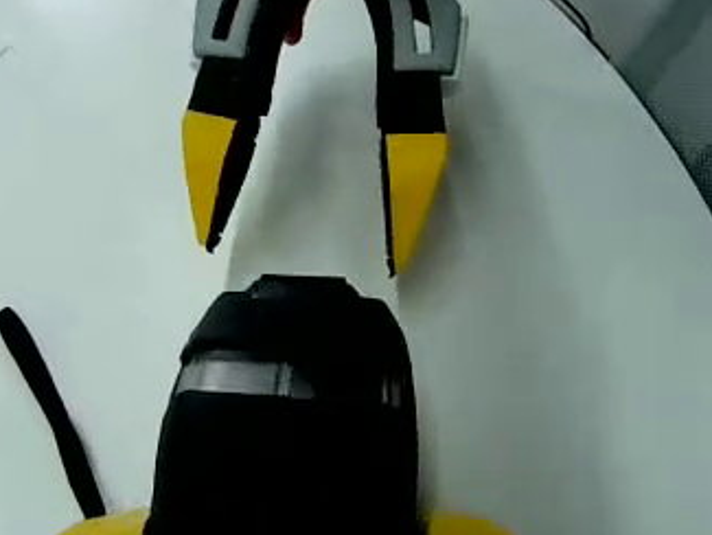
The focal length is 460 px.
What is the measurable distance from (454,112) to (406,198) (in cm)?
13.5

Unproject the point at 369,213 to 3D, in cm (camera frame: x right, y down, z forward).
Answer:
(0.6, -2.4, 20.8)

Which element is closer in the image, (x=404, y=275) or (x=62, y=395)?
(x=62, y=395)

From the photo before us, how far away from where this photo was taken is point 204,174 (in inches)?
6.14

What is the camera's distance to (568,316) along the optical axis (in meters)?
0.182

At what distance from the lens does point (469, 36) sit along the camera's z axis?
333 mm

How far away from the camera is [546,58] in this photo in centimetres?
32.6

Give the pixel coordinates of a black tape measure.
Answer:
(281, 465)

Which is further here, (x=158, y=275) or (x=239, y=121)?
(x=158, y=275)

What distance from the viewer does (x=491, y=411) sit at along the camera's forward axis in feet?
0.513

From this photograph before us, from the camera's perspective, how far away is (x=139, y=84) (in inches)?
10.66

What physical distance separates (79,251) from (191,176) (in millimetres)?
77

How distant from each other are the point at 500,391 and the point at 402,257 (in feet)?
0.202

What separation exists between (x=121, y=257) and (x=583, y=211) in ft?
0.740

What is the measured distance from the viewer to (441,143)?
0.152 m

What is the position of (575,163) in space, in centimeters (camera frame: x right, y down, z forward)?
(12.8, -6.1, 24.4)

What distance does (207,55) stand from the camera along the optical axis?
152mm

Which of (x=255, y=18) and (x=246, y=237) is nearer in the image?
(x=255, y=18)
